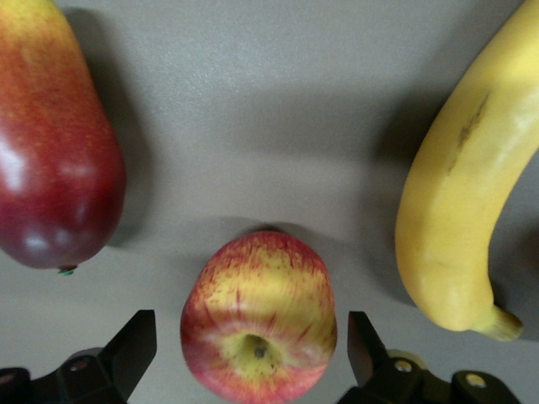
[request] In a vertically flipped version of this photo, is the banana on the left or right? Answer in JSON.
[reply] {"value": "right"}
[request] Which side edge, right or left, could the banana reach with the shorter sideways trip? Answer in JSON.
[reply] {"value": "right"}
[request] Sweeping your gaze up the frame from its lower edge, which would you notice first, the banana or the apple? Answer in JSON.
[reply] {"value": "the apple"}
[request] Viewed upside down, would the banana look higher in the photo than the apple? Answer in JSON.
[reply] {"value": "no"}
